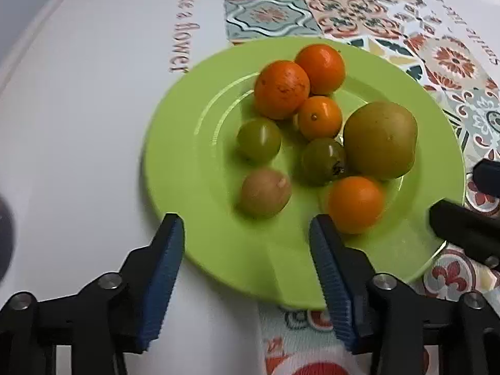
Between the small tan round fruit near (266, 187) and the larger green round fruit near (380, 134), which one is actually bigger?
the larger green round fruit
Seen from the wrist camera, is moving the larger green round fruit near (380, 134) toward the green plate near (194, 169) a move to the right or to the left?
left
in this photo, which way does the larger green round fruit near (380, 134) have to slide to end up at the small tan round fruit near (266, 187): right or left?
left
